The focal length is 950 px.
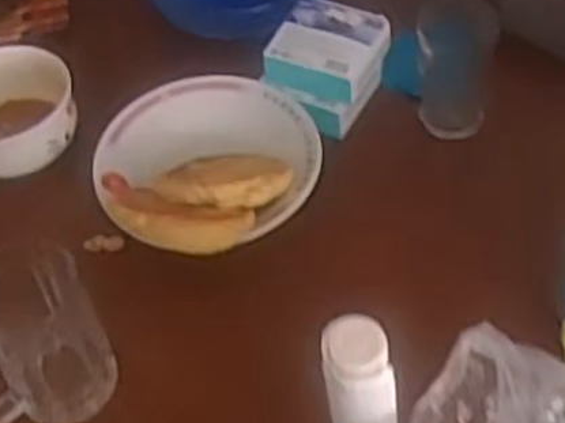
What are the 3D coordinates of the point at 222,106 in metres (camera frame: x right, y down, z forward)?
(-0.058, -0.102, 0.922)

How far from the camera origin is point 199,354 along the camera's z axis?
0.790 m

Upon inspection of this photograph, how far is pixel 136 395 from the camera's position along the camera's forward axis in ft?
2.546

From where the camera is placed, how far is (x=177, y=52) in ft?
5.220

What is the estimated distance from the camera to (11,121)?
0.975m

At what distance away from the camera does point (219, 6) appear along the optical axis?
1042 mm

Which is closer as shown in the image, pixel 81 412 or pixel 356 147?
pixel 81 412

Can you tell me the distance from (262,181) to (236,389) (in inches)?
6.96

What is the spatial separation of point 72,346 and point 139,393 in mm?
73

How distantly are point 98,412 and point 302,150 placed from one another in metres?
0.290

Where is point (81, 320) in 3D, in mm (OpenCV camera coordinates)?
(-152, 82, 730)

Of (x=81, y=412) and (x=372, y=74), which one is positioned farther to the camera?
(x=372, y=74)

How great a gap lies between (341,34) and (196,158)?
18.7 centimetres

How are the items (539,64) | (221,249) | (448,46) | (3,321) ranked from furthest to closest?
(539,64)
(448,46)
(221,249)
(3,321)

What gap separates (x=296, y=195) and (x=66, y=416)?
0.263 metres

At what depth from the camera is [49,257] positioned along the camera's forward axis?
2.398 ft

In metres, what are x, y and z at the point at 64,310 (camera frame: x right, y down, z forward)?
(-0.163, 0.074, 0.724)

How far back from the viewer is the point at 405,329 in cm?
76.6

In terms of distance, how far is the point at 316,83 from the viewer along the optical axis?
0.904 metres

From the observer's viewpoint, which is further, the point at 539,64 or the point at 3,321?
the point at 539,64

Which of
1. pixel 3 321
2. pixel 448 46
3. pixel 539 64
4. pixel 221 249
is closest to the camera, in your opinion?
pixel 3 321

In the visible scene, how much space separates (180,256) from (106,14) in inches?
35.46

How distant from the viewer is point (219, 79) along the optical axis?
3.155 feet
